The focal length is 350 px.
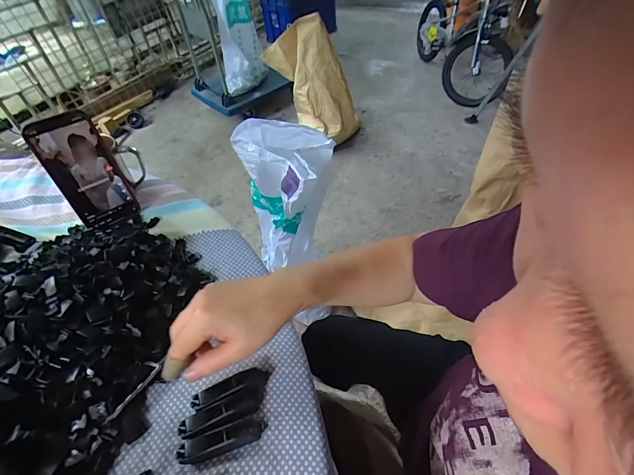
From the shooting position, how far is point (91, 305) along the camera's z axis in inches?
14.22

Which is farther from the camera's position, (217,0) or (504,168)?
(217,0)

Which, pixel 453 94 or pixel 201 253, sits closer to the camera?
pixel 201 253

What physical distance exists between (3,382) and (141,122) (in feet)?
8.67

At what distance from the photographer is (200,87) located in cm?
246.1

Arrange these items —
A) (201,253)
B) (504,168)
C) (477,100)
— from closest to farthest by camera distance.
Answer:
(201,253) → (504,168) → (477,100)

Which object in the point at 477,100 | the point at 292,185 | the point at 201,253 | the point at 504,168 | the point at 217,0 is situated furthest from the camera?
the point at 477,100

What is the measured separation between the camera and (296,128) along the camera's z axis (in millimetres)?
1012

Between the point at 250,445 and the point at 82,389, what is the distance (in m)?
0.17

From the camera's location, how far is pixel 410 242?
428 millimetres

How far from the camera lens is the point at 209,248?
1.566 feet

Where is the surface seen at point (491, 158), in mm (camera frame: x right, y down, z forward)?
(553, -251, 1111)

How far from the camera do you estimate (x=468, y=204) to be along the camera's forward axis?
1.17 meters

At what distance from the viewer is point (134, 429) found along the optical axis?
0.33 metres

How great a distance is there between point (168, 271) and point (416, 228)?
1389 millimetres

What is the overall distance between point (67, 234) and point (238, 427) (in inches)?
15.30

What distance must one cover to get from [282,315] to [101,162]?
0.37m

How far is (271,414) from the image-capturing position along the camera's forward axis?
0.33 metres

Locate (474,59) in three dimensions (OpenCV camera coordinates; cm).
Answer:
(108.0, -121.9, 240.3)

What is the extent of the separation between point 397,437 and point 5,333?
1.694ft

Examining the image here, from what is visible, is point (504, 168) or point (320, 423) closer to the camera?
point (320, 423)

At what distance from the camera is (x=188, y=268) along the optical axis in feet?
1.48

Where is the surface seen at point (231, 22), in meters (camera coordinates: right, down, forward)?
(-0.514, -1.284, 2.097)
